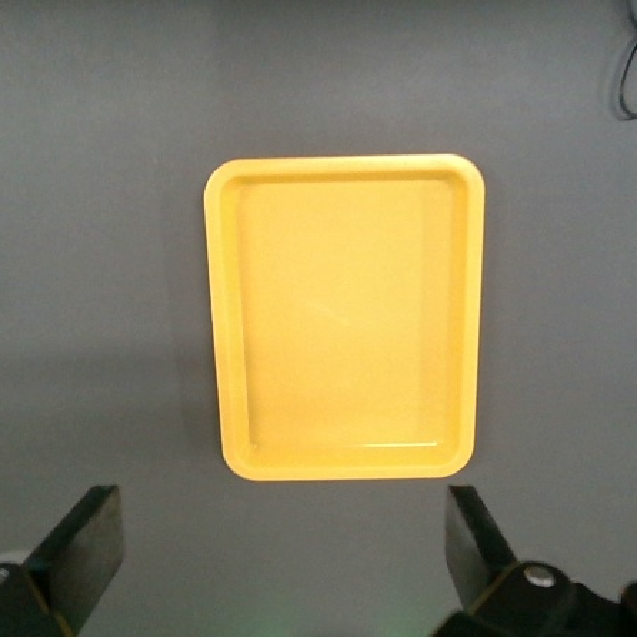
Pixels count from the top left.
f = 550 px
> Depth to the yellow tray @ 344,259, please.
Approximately 0.562 m
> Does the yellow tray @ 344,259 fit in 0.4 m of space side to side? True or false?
True
